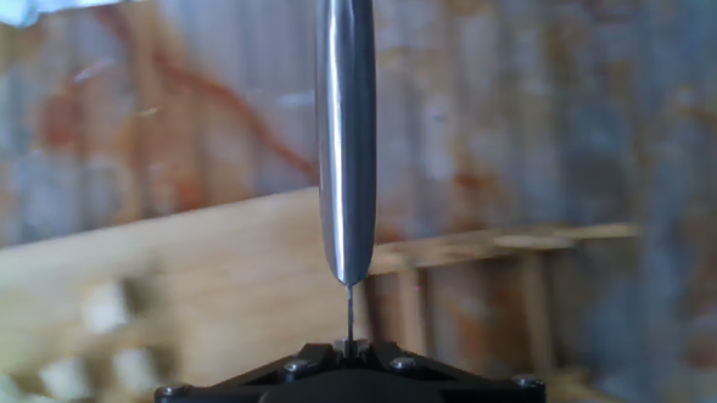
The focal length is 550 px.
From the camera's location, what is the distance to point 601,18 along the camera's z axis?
0.448m

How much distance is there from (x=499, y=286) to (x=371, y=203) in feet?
0.949

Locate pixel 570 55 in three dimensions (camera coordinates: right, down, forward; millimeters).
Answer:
(170, -117, 442)

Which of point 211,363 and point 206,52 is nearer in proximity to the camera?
point 211,363

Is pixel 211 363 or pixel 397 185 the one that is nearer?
pixel 211 363

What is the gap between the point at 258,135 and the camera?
0.405 m

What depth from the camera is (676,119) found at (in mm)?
451

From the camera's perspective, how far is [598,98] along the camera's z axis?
1.454 feet

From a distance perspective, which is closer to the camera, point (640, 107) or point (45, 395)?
point (45, 395)

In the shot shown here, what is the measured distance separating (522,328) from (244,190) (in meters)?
0.234

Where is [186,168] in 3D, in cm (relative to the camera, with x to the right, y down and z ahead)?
(-12.3, -2.4, 39.6)

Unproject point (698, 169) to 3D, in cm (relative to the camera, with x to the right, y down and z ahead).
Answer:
(27.8, -2.6, 45.0)

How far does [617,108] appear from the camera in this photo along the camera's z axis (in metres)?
0.445

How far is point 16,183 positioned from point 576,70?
1.394ft

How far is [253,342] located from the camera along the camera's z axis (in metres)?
0.377

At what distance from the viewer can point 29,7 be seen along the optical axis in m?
0.389

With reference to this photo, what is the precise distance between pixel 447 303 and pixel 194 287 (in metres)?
0.183

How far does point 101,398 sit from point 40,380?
0.040m

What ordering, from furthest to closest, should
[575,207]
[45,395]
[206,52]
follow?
[575,207] → [206,52] → [45,395]

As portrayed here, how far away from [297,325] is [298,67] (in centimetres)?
18.9

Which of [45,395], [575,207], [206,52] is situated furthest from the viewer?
[575,207]

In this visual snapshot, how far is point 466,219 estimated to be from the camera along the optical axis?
1.381 feet

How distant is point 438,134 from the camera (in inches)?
16.66
